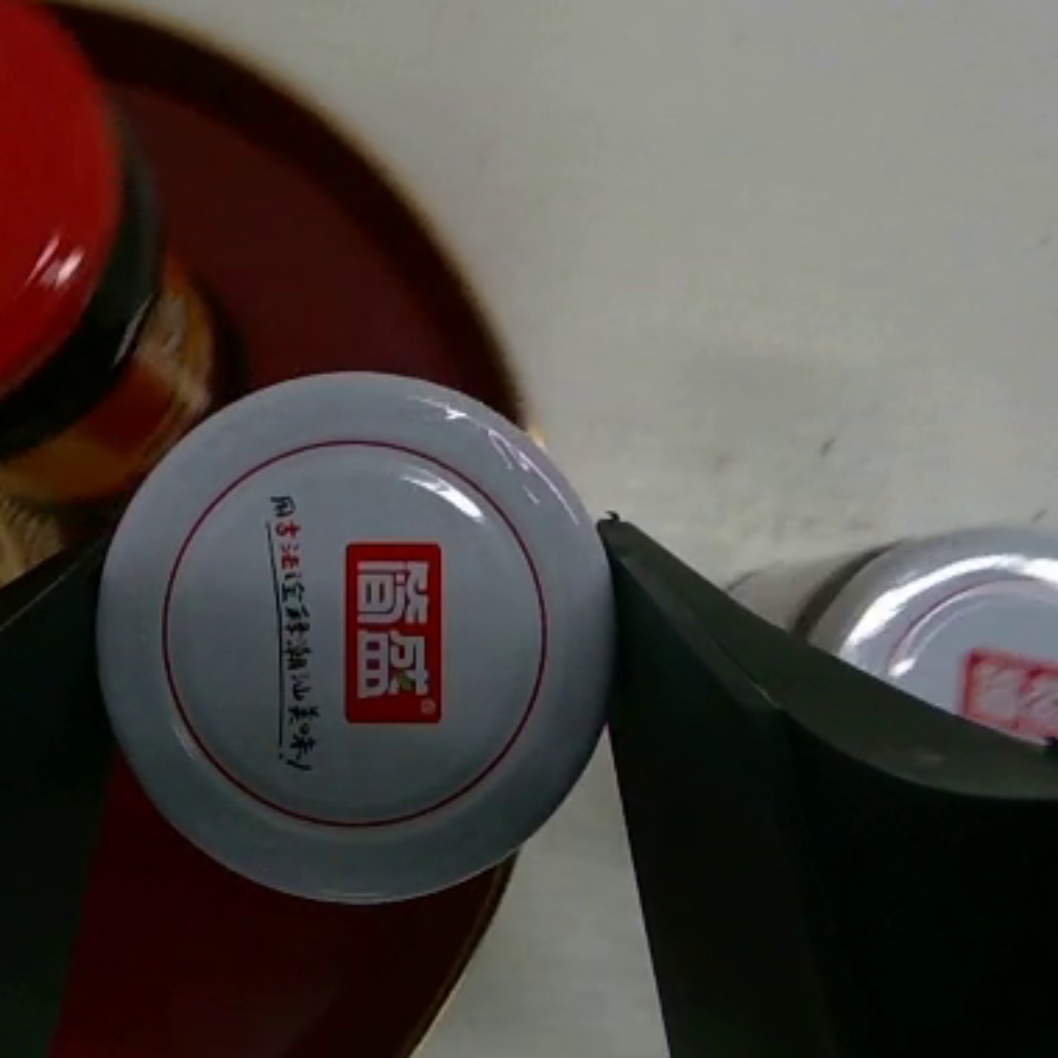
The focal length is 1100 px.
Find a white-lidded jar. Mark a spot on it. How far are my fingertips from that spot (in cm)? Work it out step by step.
Where the fingertips would meet: pixel (361, 554), depth ~ 14.9 cm
White-lidded jar: pixel (358, 623), depth ~ 12.7 cm
Forward = object depth - fingertip depth = 12.7 - 14.9 = -2.2 cm
Right of the fingertips ~ 0.0 cm
Down from the fingertips ~ 0.5 cm
Distance = sqrt(forward**2 + right**2 + down**2) = sqrt((-2.2)**2 + 0.0**2 + 0.5**2) = 2.3 cm
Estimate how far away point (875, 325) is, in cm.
27.6
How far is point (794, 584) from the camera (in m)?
0.208
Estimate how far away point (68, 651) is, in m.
0.119
